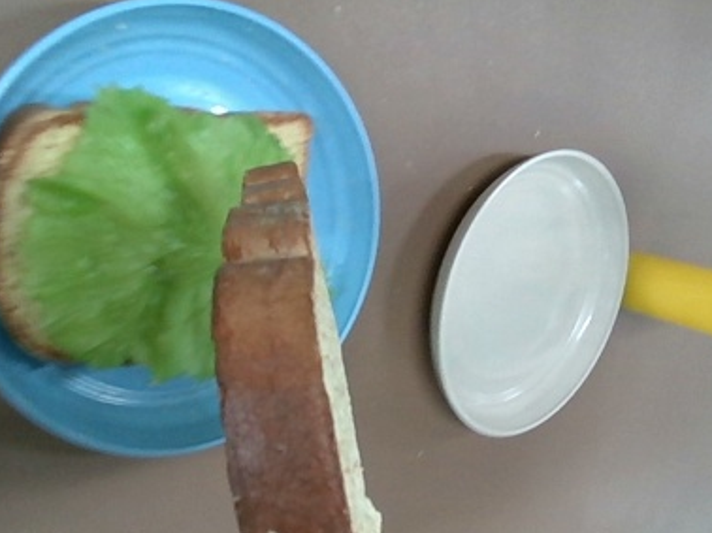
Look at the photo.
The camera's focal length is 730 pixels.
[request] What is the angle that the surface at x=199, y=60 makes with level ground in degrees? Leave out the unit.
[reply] 18
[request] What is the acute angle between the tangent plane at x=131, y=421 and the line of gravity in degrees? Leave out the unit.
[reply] 54
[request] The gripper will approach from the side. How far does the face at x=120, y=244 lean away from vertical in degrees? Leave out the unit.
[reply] 72
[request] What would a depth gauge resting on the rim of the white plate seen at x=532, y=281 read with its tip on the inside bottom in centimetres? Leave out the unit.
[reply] 2.0
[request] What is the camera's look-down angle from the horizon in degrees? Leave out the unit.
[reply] 48
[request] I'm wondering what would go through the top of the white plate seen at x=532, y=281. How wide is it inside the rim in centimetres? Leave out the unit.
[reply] 19.0
